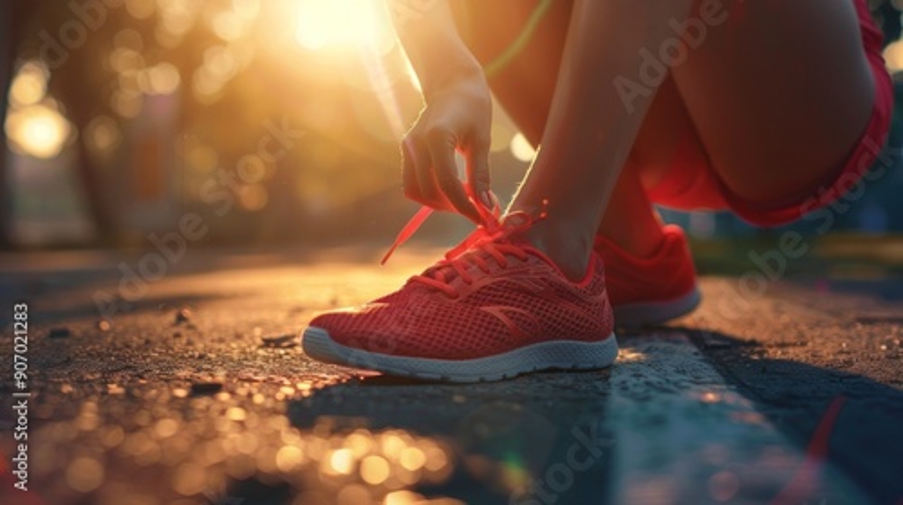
Operator: Give an estimate of the distance between the red running shoe near (475, 316) and the white rubber sole near (465, 367). (in cm) Digits only.
Robot: 5
Operator: How far does the red running shoe near (475, 316) lie from the point of view of this shot, in cm? Digits only.
Robot: 130
Operator: Please compare the white rubber sole near (465, 367) and point (822, 159) and say which is nearer to the camera.
Robot: white rubber sole near (465, 367)
